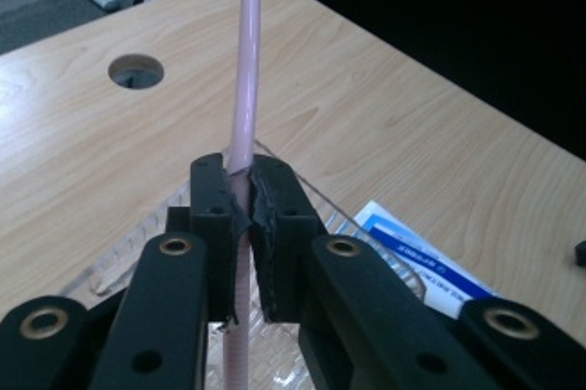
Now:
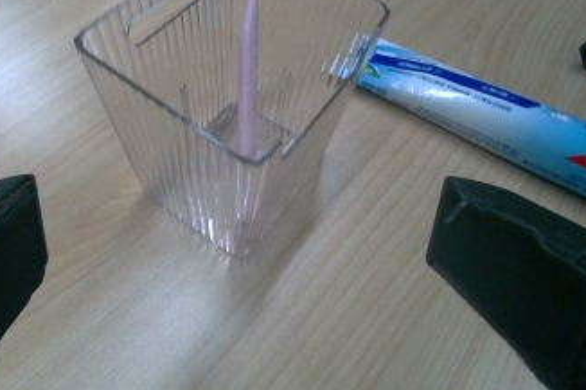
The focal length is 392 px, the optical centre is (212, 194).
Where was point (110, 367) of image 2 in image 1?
out of view
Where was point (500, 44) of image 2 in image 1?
[495, 221]
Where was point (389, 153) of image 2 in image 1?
hidden
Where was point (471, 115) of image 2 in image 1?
hidden
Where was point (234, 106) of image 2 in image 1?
hidden
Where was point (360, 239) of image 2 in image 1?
out of view
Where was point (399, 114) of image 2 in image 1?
hidden
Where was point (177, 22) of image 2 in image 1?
hidden
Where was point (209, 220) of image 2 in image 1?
out of view
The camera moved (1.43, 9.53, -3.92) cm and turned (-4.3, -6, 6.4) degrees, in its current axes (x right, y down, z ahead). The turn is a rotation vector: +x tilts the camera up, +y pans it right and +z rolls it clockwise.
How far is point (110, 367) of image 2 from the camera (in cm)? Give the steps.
Match in image 1: out of view, so can't triangulate
Estimated depth: about 19.9 cm
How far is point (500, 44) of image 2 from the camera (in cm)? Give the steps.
Match in image 1: (495, 221)
Lens distortion: small
Without the rotation = (495, 221) rotated by (4.3, 6, -6.4) degrees = (563, 156)
Parallax in y = 156 - 44 = 112 px
Pixels from centre = 156 - 194 = -38 px
Depth = (focal length * move down - pixels from centre * move ahead) / parallax = (392 * 9.53 - (-38) * (-3.92)) / 112 = (3735.76 - 148.96) / 112 = 3586.8 / 112 = 32.0 cm
